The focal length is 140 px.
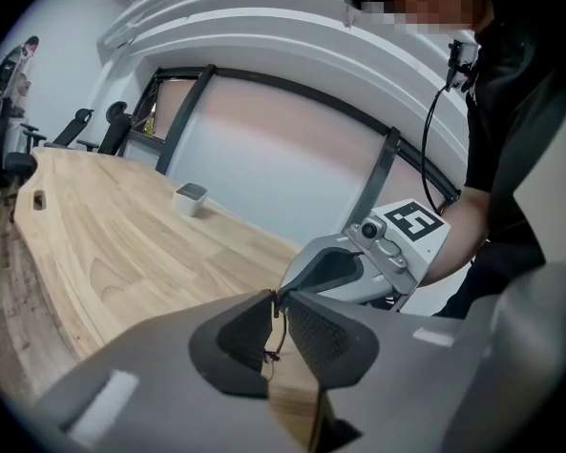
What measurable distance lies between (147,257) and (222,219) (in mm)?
376

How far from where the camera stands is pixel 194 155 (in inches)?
43.01

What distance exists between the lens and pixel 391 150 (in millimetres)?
863

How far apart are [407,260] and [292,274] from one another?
0.387 ft

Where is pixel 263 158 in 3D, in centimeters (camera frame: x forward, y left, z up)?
(105.1, 14.7, 53.1)

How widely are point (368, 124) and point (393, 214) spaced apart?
1217 millimetres

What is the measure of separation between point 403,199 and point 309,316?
140.1cm

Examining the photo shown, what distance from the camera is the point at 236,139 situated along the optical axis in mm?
1040

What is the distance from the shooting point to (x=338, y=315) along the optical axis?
65 mm

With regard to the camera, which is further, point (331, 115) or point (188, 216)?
point (331, 115)

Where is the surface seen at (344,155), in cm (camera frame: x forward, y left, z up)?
(99.5, -47.4, 54.2)

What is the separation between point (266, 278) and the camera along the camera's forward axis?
0.347 meters

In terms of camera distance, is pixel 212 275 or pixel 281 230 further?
pixel 281 230

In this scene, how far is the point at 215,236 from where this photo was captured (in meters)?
0.411

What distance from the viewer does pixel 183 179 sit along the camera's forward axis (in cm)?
113.9

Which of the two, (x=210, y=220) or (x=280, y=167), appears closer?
(x=210, y=220)

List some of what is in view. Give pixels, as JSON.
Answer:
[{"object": "glasses", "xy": [277, 334]}, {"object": "small white cup", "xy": [189, 198]}]

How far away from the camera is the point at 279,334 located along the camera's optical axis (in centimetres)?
21.1
